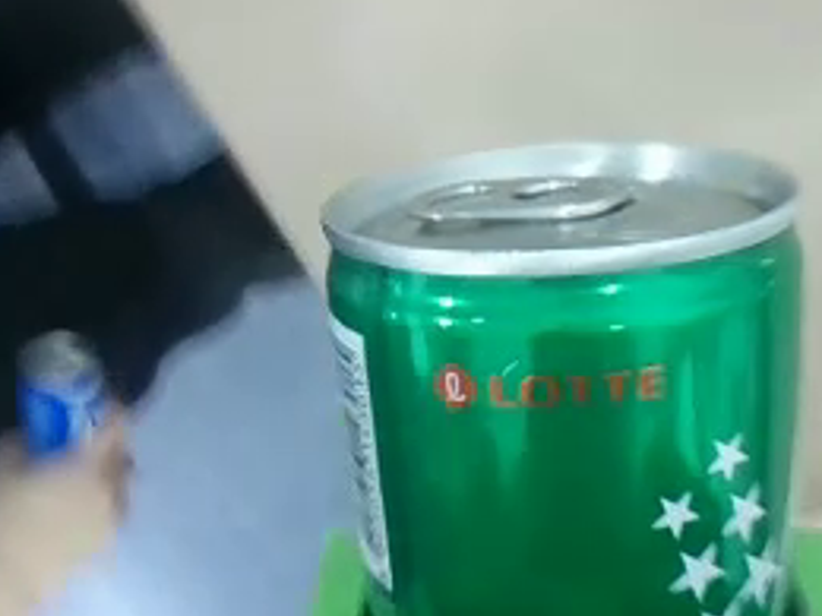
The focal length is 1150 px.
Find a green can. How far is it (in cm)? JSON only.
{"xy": [567, 320], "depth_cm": 10.3}
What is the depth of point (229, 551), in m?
1.738
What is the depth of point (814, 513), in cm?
44.9
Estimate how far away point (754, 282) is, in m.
0.108
